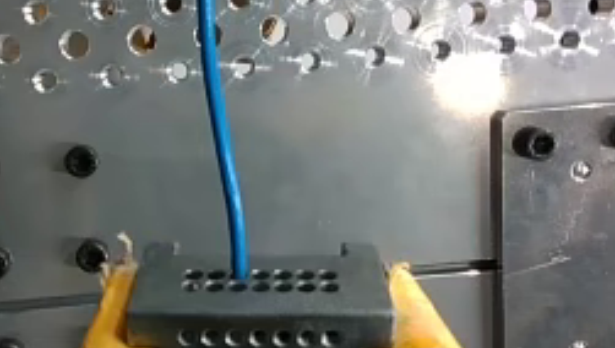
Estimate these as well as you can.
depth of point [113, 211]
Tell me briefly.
About 22.6 cm from the camera.
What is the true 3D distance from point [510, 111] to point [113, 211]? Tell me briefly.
Just about 12.7 cm.
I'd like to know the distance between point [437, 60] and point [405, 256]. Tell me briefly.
About 6.3 cm, straight-line.
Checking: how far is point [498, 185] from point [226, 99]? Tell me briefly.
Around 9.0 cm.
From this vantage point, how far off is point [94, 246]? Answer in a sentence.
I'd estimate 22.5 cm.
